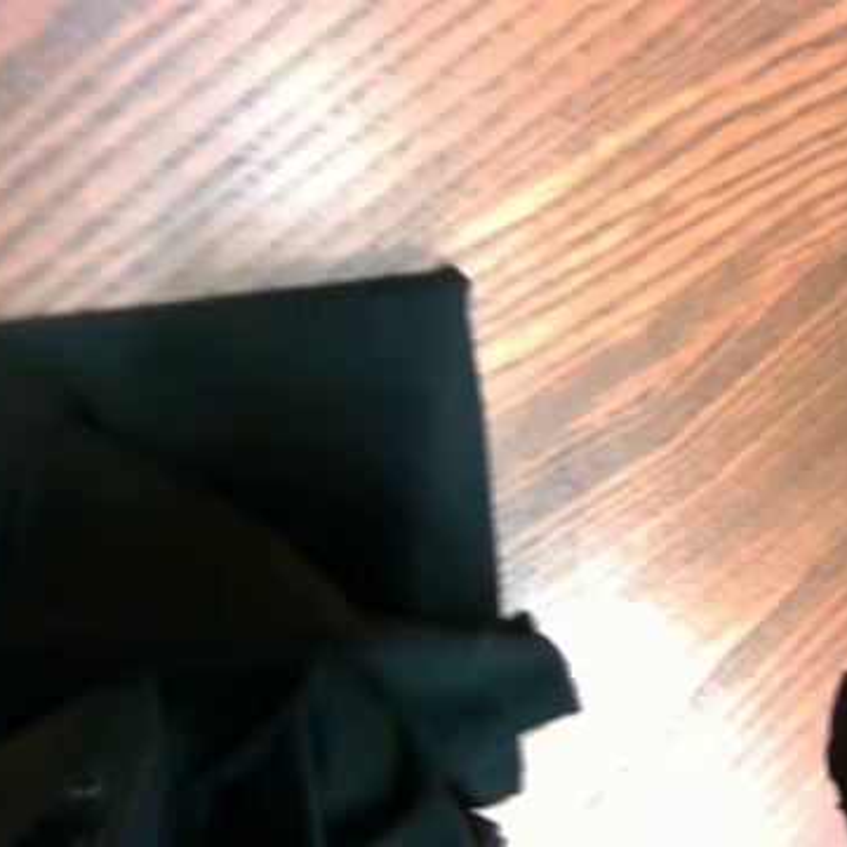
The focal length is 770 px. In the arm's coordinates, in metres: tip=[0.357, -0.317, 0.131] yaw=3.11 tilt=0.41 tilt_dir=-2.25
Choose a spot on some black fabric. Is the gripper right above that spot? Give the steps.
Black fabric: pixel (55, 492)
Spot straight below the gripper: (379, 480)
Error right in the image ≈ -0.082 m
Error up in the image ≈ 0.003 m
Image right, in the arm's axes = (cos(yaw), sin(yaw)) = (cos(3.11), sin(3.11)) = (-1.000, 0.032)
Image up, in the arm's axes = (-sin(yaw), cos(yaw)) = (-0.032, -1.000)
Move = error right · image right + error up · image up = -0.082 · (-1.000, 0.032) + 0.003 · (-0.032, -1.000) = (0.082, -0.006) m
Goal = tip + move = (0.357, -0.317) + (0.082, -0.006) = (0.439, -0.323) m
Distance to move = √(0.082² + (-0.006)²) = 0.082 m
Lined up (within 0.02 m)? 0.082 ≥ 0.02, so no
